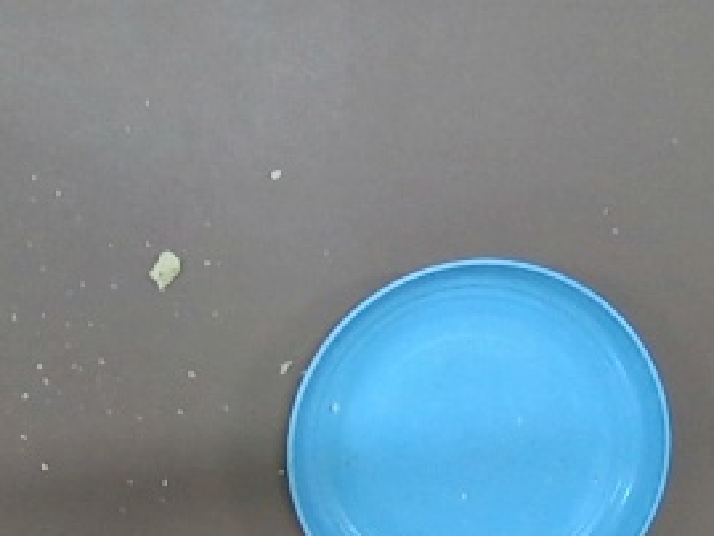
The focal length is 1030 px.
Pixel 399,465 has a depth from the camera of 544 mm.
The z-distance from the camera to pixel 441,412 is 546 mm.
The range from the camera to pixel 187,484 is 539 mm.
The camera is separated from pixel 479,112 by 548 mm.
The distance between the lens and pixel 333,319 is 544 mm.
